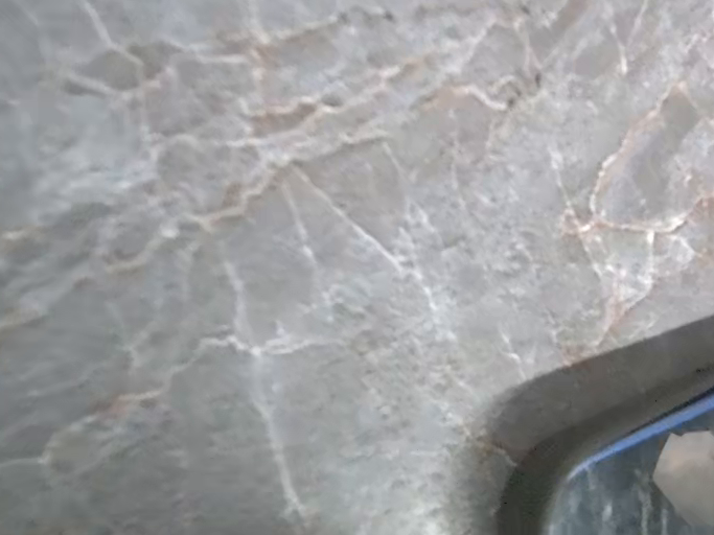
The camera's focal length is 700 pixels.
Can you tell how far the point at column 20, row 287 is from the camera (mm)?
86 mm

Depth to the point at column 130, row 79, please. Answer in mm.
92 mm

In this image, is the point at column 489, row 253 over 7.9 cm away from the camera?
Yes

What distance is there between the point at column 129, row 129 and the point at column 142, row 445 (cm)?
3.5 cm

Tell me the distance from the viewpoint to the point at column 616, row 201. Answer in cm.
12.1 cm

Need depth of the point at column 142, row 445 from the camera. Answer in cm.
8.9 cm

